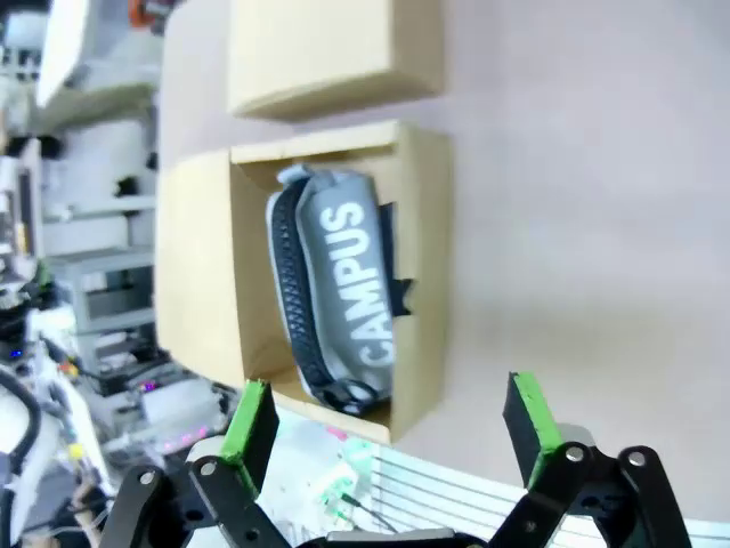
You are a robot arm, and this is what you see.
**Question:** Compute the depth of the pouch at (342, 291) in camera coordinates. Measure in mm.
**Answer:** Roughly 364 mm from the viewpoint.

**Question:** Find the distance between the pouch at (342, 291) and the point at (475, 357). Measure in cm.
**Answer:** Close to 13.0 cm.

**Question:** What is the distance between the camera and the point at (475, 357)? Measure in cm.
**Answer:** Looks like 35.4 cm.

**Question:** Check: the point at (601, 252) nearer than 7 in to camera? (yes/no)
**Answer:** no

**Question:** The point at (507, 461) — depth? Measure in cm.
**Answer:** It's roughly 34.9 cm from the lens.

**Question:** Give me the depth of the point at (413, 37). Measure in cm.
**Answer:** The point at (413, 37) sits about 27.7 cm away.

